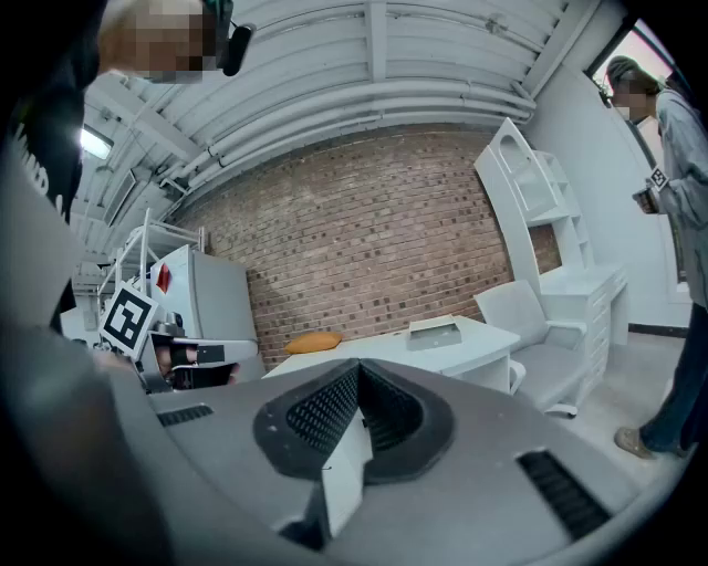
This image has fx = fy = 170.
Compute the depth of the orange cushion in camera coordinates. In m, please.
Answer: 1.072 meters
